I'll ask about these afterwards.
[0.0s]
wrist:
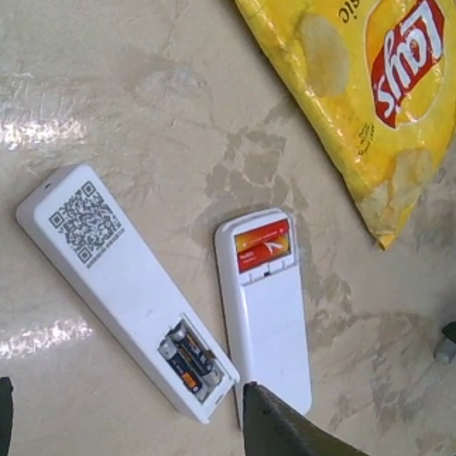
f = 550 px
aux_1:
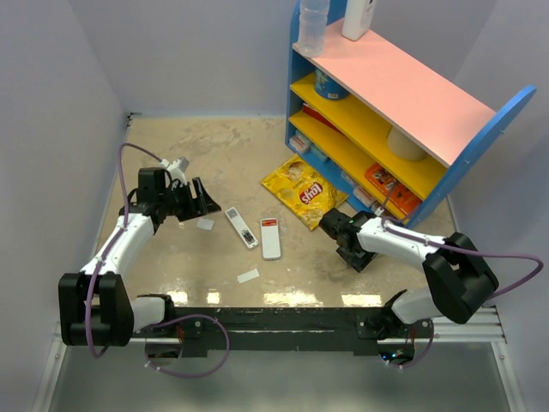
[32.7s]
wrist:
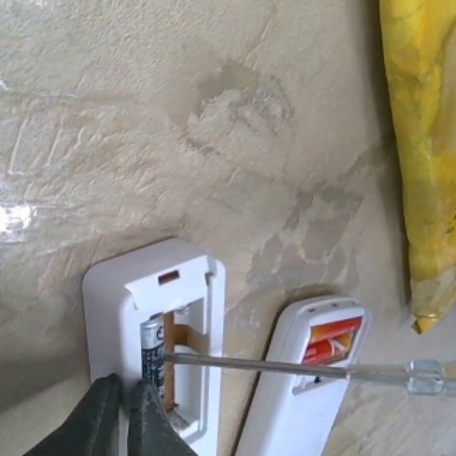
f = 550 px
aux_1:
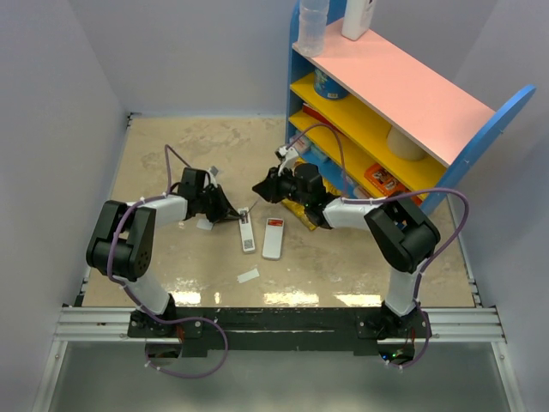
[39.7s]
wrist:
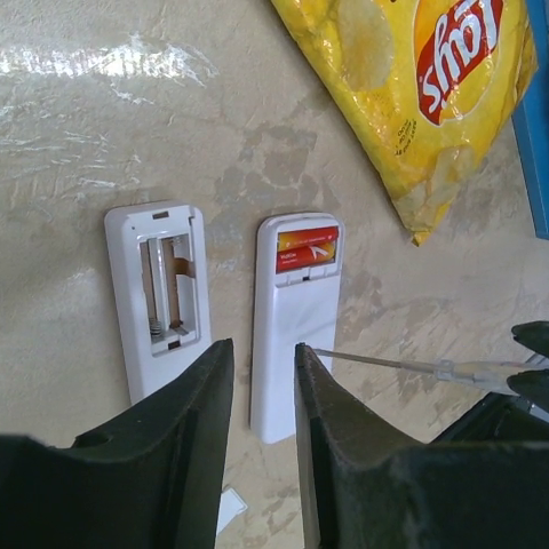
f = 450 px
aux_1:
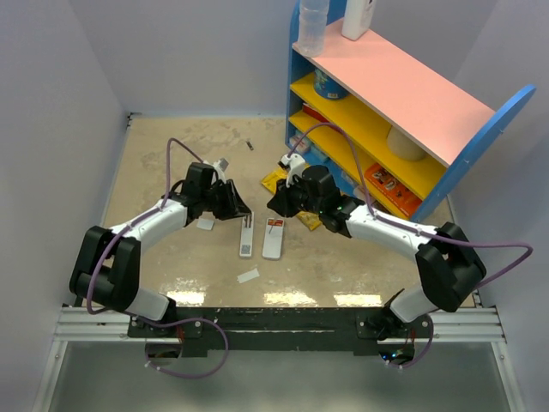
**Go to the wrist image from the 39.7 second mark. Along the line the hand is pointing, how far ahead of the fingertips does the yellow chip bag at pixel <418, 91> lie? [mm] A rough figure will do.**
170mm.

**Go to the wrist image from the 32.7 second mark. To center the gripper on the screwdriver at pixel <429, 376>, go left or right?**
Easy: right.

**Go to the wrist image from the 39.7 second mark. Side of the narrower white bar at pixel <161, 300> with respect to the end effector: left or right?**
Left.

